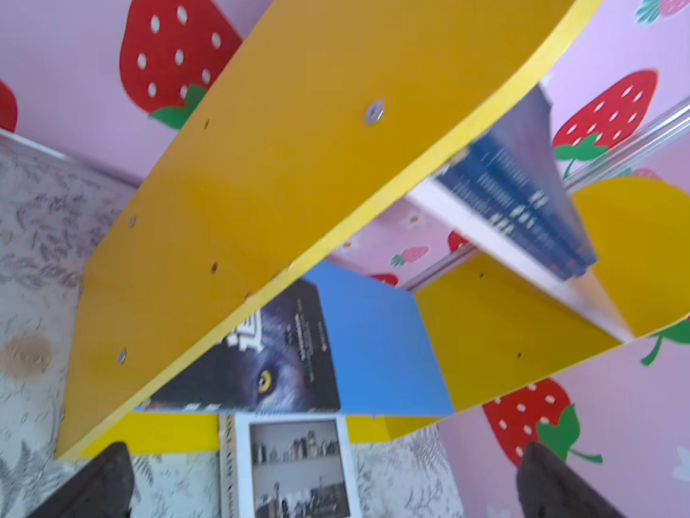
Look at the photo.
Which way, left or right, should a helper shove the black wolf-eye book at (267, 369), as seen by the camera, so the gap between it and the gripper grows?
left

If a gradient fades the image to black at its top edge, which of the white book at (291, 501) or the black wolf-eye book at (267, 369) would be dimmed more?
the black wolf-eye book

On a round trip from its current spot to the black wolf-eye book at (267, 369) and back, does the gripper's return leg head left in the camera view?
no

